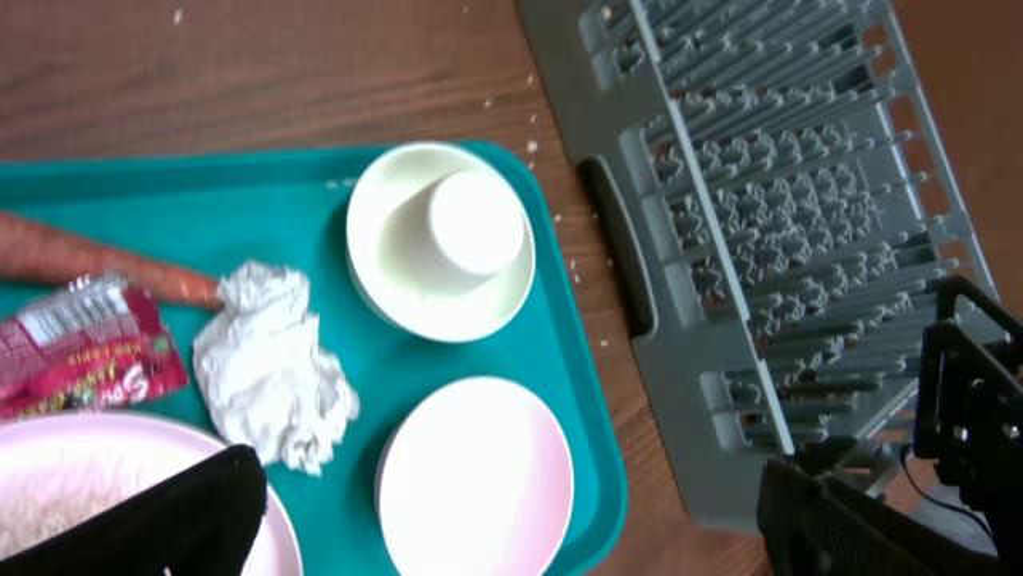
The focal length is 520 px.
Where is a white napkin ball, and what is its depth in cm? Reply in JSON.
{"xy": [274, 372], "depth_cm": 25.9}
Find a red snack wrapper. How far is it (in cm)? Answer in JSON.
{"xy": [80, 346], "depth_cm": 22.7}
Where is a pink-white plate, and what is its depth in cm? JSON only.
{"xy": [96, 490], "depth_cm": 23.2}
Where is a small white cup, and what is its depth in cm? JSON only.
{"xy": [472, 216], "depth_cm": 27.3}
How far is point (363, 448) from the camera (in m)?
0.303
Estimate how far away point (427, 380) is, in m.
0.331
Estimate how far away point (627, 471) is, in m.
0.406
